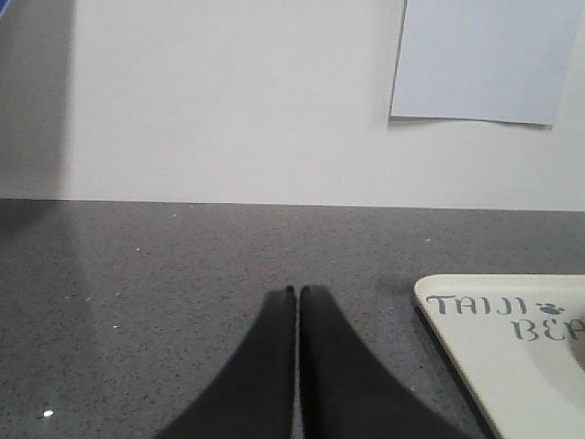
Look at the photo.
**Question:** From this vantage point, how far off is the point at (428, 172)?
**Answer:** 68.7cm

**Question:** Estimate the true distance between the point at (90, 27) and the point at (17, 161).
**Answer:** 18.5cm

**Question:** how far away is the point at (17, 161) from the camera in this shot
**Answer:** 65.3cm

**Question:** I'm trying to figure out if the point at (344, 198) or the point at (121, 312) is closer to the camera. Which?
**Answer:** The point at (121, 312)

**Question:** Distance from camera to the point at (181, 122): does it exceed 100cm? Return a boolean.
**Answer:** False

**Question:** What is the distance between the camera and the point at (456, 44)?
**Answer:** 63.2cm

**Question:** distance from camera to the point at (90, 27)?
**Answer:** 60.8cm

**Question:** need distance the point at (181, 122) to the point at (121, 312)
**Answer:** 30.9cm

